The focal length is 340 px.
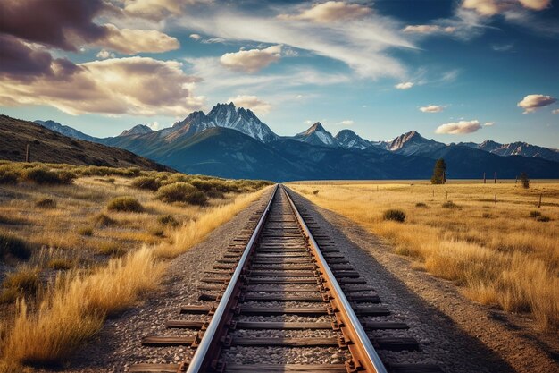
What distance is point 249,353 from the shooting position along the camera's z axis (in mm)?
3432

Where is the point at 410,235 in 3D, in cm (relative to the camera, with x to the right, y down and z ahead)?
(449, 169, 1151)

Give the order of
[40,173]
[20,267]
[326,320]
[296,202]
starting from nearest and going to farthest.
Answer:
[326,320] < [20,267] < [40,173] < [296,202]

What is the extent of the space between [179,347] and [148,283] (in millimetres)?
2521

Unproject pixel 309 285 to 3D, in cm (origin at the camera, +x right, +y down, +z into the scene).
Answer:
(52, 171, 577)

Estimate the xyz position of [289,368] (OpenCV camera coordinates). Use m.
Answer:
(0.09, 1.68, 3.09)

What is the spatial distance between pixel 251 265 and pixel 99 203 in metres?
13.1

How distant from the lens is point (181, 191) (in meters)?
20.9

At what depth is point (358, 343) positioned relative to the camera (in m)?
3.36

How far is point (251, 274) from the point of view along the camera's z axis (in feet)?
20.9

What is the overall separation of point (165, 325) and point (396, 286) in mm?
4106

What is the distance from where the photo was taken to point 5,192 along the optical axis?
15.7 meters

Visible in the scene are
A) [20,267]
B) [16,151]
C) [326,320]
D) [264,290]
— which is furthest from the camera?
[16,151]

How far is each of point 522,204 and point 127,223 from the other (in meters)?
37.6

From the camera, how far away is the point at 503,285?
623 centimetres

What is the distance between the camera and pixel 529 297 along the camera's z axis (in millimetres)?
5336

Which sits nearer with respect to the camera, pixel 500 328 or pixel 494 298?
pixel 500 328

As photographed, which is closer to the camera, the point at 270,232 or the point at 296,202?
the point at 270,232

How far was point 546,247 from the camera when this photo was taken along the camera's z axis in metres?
10.7

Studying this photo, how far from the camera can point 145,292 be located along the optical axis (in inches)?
223

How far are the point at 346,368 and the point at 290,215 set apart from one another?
13.9 metres

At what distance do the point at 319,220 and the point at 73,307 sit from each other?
12298mm
